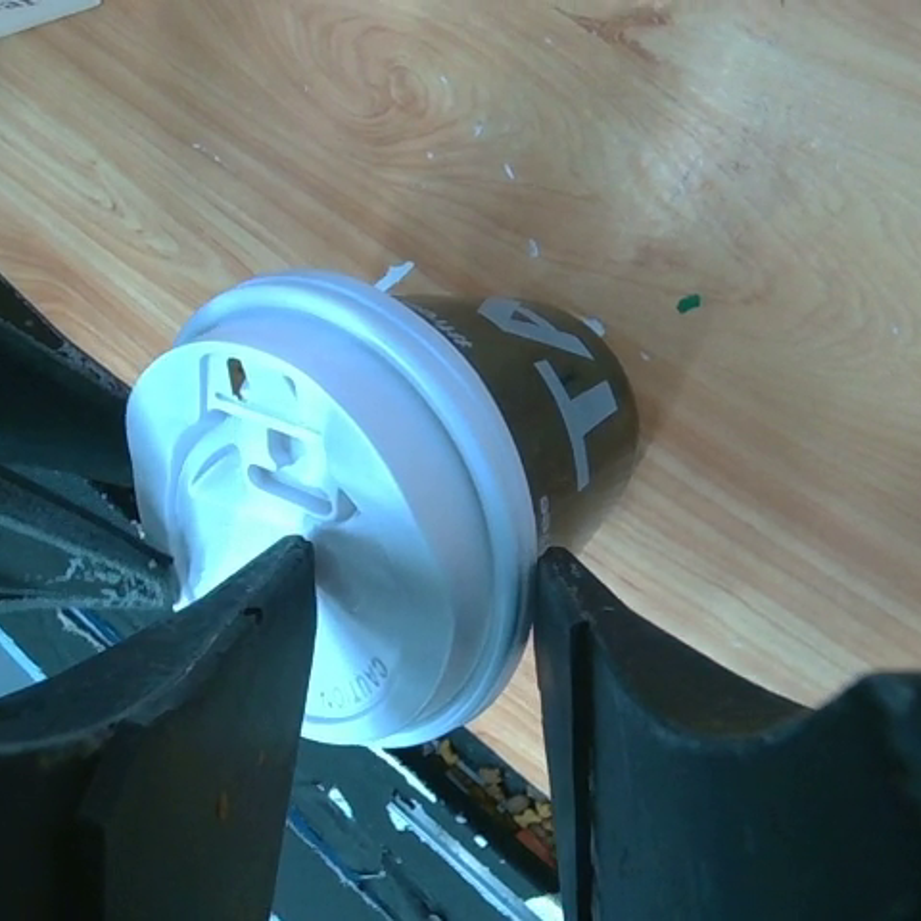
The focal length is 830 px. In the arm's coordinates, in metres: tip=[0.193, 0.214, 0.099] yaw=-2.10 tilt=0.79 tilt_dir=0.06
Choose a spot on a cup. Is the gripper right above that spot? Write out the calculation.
Cup: pixel (572, 403)
Going straight down, the gripper lands at: (423, 555)
Offset right in the image ≈ 0.011 m
Offset up in the image ≈ 0.021 m
Image right, in the arm's axes = (cos(yaw), sin(yaw)) = (cos(-2.10), sin(-2.10)) = (-0.505, -0.863)
Image up, in the arm's axes = (-sin(yaw), cos(yaw)) = (0.863, -0.505)
Move = offset right × image right + offset up × image up = 0.011 × (-0.505, -0.863) + 0.021 × (0.863, -0.505) = (0.013, -0.020) m
Target = tip + move = (0.193, 0.214) + (0.013, -0.020) = (0.206, 0.194) m
Length of the move = √(0.013² + (-0.020)²) = 0.024 m
Lined up (within 0.02 m)? 0.024 ≥ 0.02, so no
